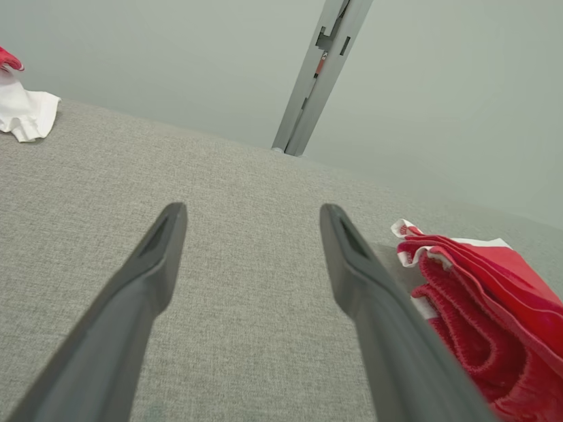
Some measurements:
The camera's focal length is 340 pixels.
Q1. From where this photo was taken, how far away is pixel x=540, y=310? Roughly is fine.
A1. 21 cm

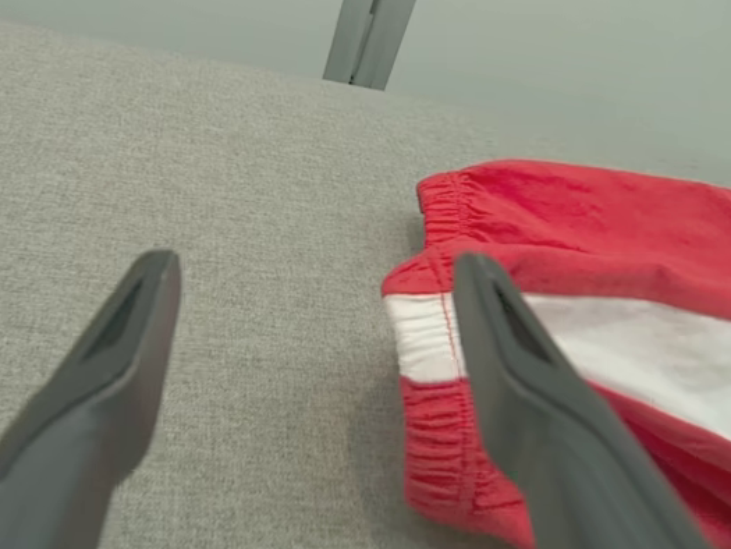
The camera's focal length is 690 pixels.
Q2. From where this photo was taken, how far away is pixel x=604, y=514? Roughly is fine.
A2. 7 cm

